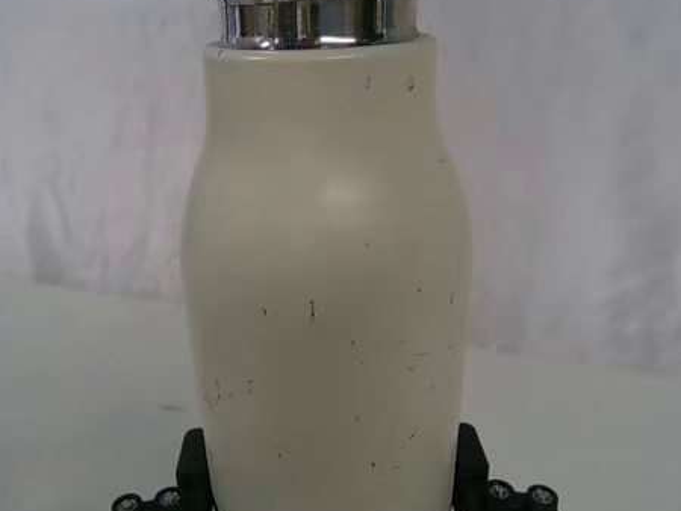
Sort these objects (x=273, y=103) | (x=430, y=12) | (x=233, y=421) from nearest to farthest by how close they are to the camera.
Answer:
(x=273, y=103) < (x=233, y=421) < (x=430, y=12)

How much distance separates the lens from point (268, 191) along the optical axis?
108mm

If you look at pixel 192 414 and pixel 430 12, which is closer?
pixel 192 414

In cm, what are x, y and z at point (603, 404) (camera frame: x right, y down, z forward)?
(19.6, 11.2, 45.5)

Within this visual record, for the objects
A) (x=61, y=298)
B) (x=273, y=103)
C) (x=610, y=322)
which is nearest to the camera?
(x=273, y=103)

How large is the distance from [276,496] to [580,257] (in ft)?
1.54

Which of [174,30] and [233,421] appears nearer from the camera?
[233,421]

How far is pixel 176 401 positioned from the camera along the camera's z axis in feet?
1.43

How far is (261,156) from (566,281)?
19.52 inches

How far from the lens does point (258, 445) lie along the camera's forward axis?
12.9 centimetres

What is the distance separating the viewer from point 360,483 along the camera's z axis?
0.13 metres

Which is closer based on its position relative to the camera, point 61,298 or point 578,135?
point 578,135

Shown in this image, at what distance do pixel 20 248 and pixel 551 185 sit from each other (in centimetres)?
60.0

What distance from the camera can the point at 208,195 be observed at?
0.380 ft

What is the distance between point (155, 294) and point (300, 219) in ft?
1.97

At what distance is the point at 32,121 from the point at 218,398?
0.63 m

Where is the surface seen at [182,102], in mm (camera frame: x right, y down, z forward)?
(-160, -155, 591)

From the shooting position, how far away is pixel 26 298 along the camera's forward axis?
60.7cm

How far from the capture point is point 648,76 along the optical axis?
0.48m

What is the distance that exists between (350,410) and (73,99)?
0.61m

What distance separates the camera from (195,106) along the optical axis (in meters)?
0.59

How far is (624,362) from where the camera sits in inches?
22.13

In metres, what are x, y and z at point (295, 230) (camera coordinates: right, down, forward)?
(-0.008, -0.005, 0.108)
